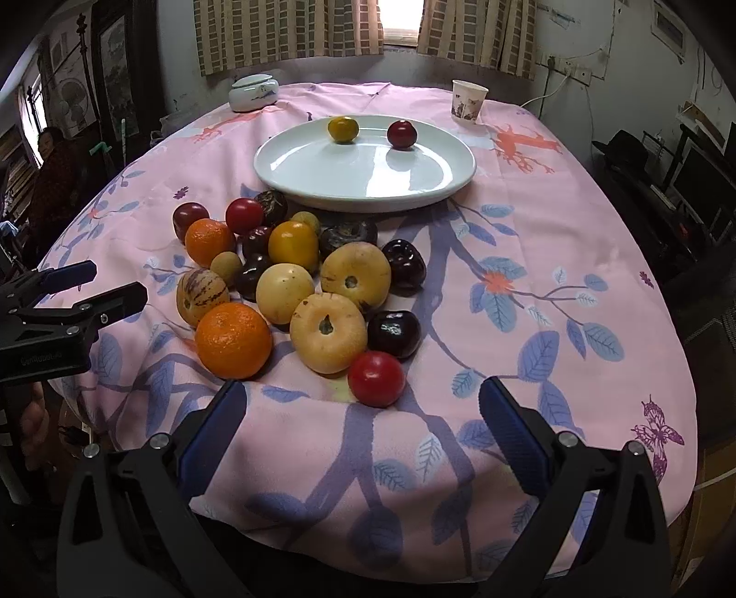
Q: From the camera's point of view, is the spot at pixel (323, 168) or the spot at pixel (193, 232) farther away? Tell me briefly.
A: The spot at pixel (323, 168) is more distant.
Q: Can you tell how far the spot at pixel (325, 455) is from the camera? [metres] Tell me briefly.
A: About 0.115 m.
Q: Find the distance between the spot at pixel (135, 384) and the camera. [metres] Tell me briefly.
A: 0.134 m or so.
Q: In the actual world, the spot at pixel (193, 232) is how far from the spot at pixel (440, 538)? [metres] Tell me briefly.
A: I'd say 0.266 m.
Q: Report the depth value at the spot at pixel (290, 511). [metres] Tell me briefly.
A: Maybe 0.095 m.
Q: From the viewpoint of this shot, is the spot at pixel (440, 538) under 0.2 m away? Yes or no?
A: Yes
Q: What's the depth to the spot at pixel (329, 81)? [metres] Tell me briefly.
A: I'd say 1.008 m.
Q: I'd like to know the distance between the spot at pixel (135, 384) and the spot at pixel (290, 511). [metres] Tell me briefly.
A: ~0.130 m
